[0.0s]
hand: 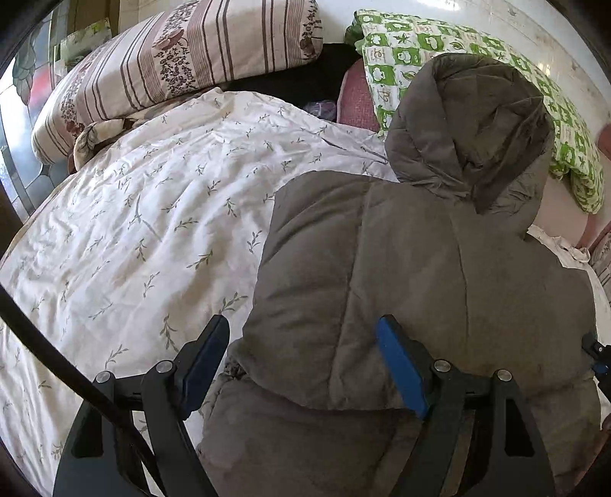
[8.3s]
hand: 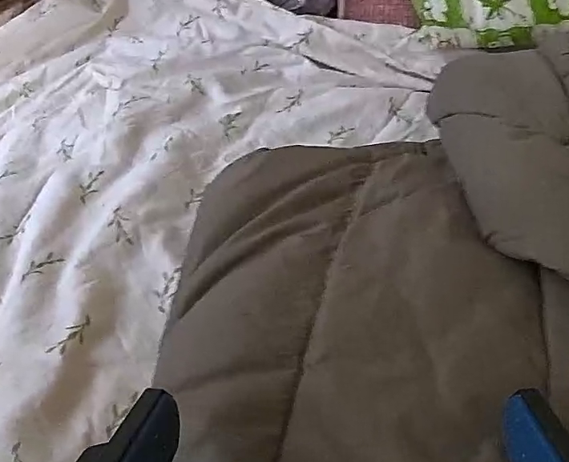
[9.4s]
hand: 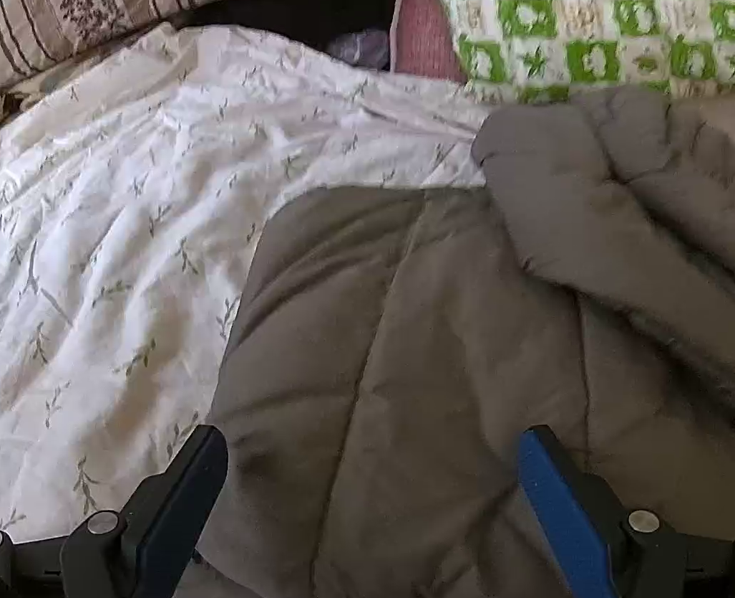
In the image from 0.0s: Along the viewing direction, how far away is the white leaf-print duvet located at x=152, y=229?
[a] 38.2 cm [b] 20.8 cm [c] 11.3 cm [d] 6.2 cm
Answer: b
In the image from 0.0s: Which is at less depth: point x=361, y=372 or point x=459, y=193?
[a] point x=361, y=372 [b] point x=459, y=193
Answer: a
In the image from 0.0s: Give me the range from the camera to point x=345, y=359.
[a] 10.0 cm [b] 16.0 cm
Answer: a
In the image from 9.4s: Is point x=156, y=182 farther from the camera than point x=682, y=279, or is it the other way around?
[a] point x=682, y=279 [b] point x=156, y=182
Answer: b
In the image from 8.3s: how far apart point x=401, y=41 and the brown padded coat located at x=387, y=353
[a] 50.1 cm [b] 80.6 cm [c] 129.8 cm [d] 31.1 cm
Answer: d
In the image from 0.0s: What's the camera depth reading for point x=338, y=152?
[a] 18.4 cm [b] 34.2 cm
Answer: b
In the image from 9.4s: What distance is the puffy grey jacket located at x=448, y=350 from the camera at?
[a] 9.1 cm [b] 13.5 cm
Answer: b
